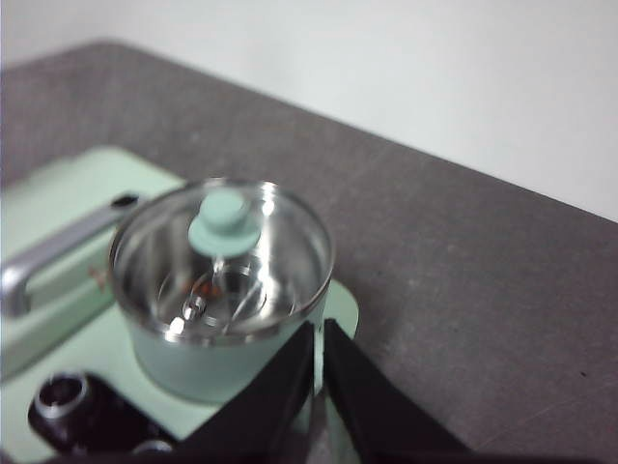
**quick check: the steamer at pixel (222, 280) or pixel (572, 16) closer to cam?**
steamer at pixel (222, 280)

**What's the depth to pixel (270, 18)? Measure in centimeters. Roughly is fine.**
75

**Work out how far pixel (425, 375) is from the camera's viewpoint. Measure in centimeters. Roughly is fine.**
42

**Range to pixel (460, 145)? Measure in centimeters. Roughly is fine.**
69

